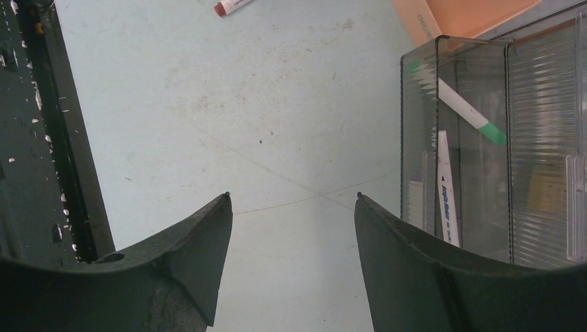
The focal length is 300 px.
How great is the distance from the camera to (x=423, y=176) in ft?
0.778

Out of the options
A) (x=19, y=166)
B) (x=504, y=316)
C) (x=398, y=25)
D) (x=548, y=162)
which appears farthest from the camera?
(x=398, y=25)

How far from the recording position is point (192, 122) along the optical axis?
287 millimetres

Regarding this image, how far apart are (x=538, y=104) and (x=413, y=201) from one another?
11.3cm

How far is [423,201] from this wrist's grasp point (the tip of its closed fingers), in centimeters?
13.7

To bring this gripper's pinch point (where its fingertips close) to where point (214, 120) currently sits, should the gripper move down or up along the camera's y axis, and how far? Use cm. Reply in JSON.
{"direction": "up", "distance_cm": 6.2}

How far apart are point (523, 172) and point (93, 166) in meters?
0.363

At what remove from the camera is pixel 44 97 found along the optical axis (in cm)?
25.9

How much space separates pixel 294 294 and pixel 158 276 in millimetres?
281

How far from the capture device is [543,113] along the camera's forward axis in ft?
0.676

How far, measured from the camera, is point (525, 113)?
0.218 meters

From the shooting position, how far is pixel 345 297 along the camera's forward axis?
336 mm

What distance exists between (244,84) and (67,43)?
15.6cm

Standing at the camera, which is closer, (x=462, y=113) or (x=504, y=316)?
(x=504, y=316)

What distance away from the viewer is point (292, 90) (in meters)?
0.305

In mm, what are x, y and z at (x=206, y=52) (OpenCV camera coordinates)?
(-85, -109, 284)

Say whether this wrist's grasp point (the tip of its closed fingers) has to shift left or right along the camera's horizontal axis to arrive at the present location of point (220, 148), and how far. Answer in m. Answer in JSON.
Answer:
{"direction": "left", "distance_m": 0.073}

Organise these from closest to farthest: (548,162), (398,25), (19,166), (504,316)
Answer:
(504,316) → (548,162) → (19,166) → (398,25)

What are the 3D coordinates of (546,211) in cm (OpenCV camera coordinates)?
(17.9, 3.2, 21.1)

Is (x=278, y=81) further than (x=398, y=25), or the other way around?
(x=398, y=25)

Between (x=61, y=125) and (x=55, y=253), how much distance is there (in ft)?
0.379

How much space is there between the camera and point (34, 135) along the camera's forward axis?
0.257 meters

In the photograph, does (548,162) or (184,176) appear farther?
(184,176)

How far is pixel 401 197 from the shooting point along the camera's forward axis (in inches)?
10.90

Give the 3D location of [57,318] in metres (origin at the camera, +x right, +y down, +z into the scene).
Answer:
(-0.035, 0.022, 0.043)

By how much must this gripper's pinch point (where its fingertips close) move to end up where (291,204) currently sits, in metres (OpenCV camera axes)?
(-0.004, 0.023, 0.165)
